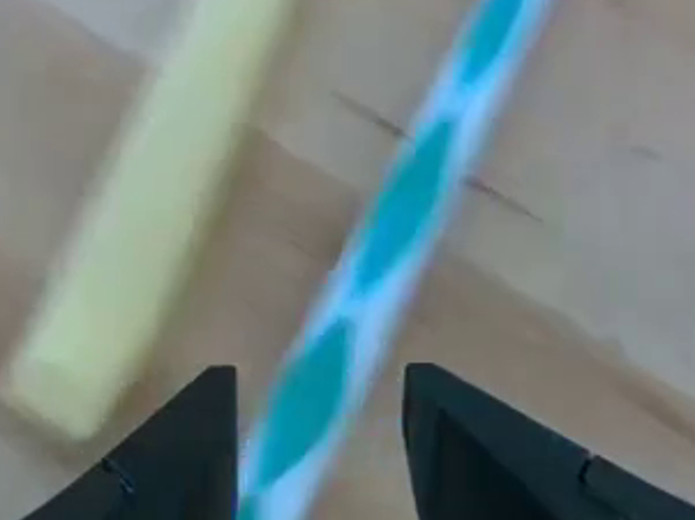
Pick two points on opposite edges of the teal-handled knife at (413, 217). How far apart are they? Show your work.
True size ≈ 1.1 cm
Opposite edges: (376, 199), (440, 230)
Size in pixels = √((440 − 376)² + (230 − 199)²) = 71 px
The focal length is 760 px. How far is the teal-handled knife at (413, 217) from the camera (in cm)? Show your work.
Depth = focal length × true size / size in pixels = 760 × 1.1 / 71 = 11.8 cm
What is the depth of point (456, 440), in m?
0.086
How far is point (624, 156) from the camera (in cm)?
11.6
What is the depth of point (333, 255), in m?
0.128
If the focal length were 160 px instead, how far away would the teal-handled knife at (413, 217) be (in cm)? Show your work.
Depth = focal length × true size / size in pixels = 160 × 1.1 / 71 = 2.5 cm
